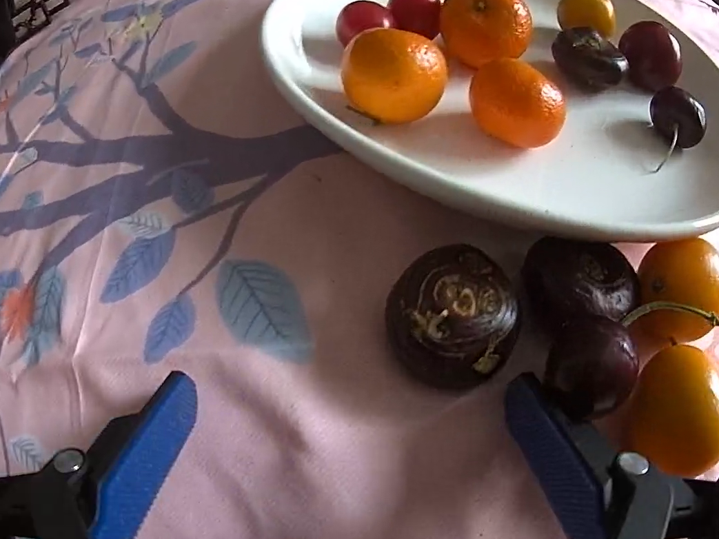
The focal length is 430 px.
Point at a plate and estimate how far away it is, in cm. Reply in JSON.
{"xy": [558, 193], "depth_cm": 14.3}
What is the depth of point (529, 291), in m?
0.118
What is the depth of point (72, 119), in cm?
20.5
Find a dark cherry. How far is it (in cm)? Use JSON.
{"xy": [593, 364], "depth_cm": 8.6}
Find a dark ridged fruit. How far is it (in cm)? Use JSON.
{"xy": [452, 317], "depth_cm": 10.7}
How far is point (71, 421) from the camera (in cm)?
11.2
